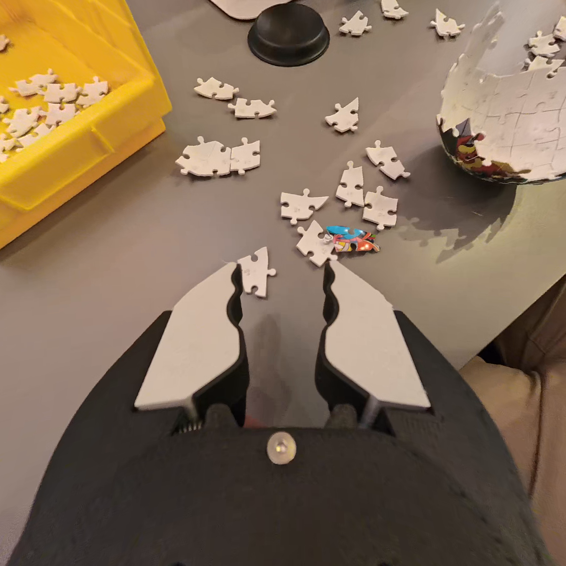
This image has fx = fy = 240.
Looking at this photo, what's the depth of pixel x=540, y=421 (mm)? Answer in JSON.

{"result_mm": 188}

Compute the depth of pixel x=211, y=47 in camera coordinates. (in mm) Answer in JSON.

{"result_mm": 265}

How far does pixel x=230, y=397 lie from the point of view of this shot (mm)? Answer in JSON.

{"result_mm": 72}

